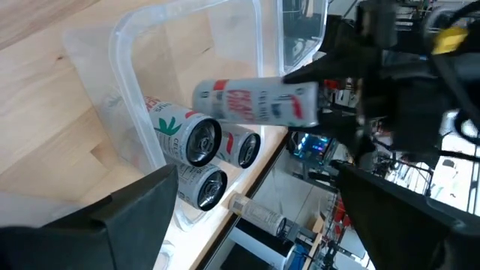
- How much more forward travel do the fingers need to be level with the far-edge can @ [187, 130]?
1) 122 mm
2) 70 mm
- 1)
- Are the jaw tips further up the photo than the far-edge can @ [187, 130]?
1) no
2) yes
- 1)
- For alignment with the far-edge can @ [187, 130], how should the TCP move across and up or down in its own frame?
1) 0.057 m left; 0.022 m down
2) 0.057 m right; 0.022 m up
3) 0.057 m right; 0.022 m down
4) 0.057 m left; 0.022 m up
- 1)
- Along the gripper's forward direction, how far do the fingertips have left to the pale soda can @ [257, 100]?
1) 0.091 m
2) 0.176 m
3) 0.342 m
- 2)
